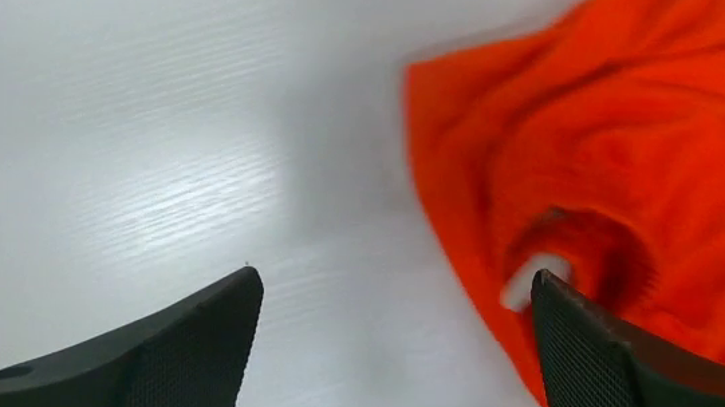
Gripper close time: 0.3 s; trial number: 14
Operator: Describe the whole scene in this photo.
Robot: A crumpled orange-red cloth lies on a pale grey, shiny surface, taking up the right side of the view. Two dark gripper fingers reach in from the bottom corners, and a small whitish patch or object shows among the folds near the right finger.
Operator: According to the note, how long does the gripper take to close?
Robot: The gripper takes 0.3 s to close.
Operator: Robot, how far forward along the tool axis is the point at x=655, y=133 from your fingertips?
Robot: 13.9 cm
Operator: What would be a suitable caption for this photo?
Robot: A gripper hovers over a bright, rumpled piece of fabric on a pale surface.
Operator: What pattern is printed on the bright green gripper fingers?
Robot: The gripper fingers are not green but black or dark grey, with a fine ridged texture rather than a print.
